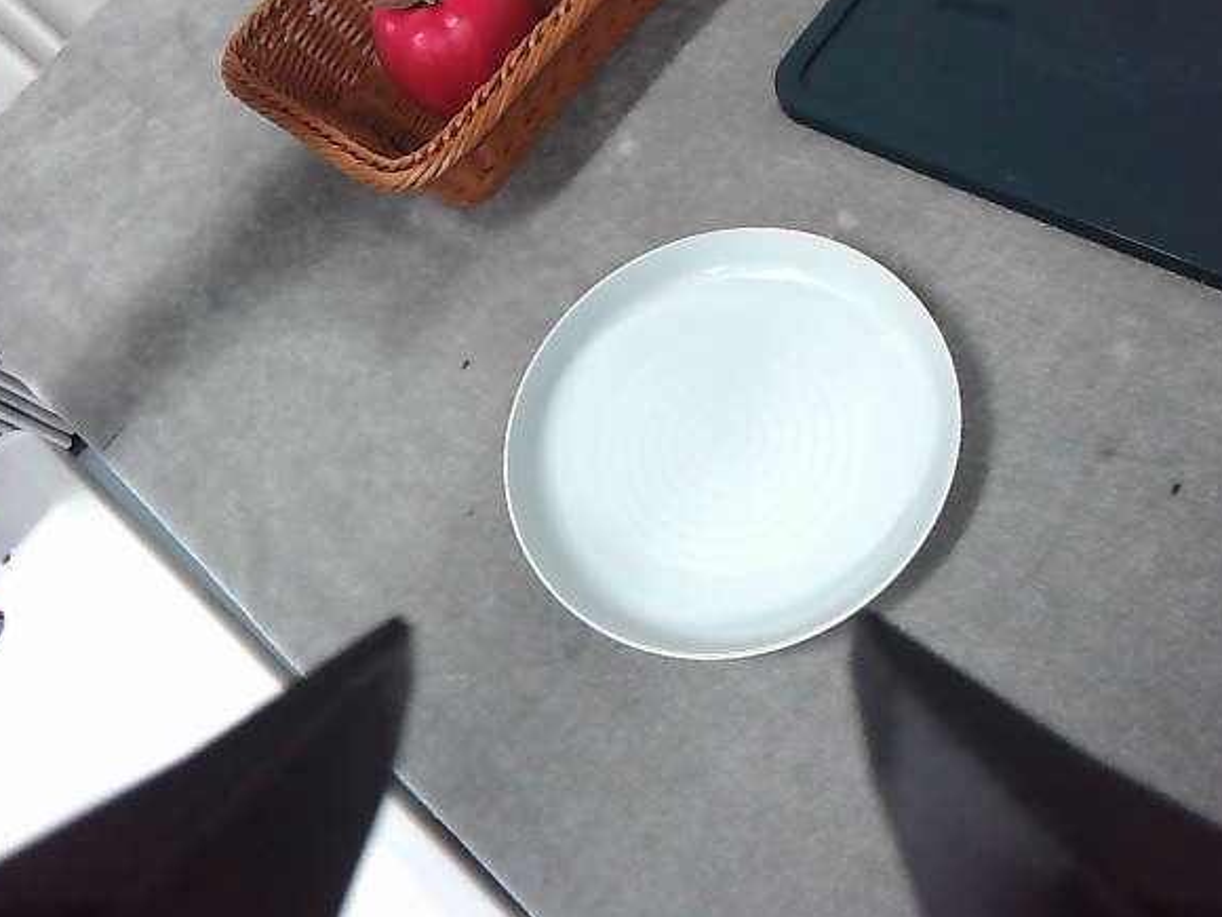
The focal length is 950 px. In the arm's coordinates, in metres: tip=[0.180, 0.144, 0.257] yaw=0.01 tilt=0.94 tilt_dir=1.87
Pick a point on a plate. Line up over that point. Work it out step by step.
Plate: at (730, 450)
Going straight down, the gripper lands at: (886, 839)
Error right in the picture ≈ -0.042 m
Error up in the picture ≈ 0.145 m
Picture right, in the arm's axes = (cos(yaw), sin(yaw)) = (cos(0.01), sin(0.01)) = (1.000, 0.010)
Picture up, in the arm's axes = (-sin(yaw), cos(yaw)) = (-0.010, 1.000)
Move = error right × picture right + error up × picture up = -0.042 × (1.000, 0.010) + 0.145 × (-0.010, 1.000) = (-0.043, 0.145) m
New position = tip + move = (0.180, 0.144) + (-0.043, 0.145) = (0.137, 0.289) m
Length of the move = √((-0.043)² + 0.145²) = 0.151 m
Lined up before moving (within 0.02 m)? 0.151 ≥ 0.02, so no
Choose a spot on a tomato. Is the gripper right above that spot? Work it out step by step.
Tomato: at (445, 28)
Going straight down, the gripper lands at: (886, 839)
Error right in the picture ≈ -0.152 m
Error up in the picture ≈ 0.357 m
Picture right, in the arm's axes = (cos(yaw), sin(yaw)) = (cos(0.01), sin(0.01)) = (1.000, 0.010)
Picture up, in the arm's axes = (-sin(yaw), cos(yaw)) = (-0.010, 1.000)
Move = error right × picture right + error up × picture up = -0.152 × (1.000, 0.010) + 0.357 × (-0.010, 1.000) = (-0.156, 0.355) m
New position = tip + move = (0.180, 0.144) + (-0.156, 0.355) = (0.024, 0.499) m
Length of the move = √((-0.156)² + 0.355²) = 0.388 m
Lined up (within 0.02 m)? 0.388 ≥ 0.02, so no
